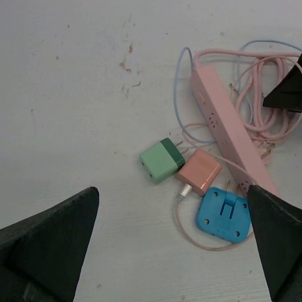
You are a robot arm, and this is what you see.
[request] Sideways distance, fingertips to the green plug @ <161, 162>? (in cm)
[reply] Left by 2.3 centimeters
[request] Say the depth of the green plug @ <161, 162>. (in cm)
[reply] About 30.8 centimeters
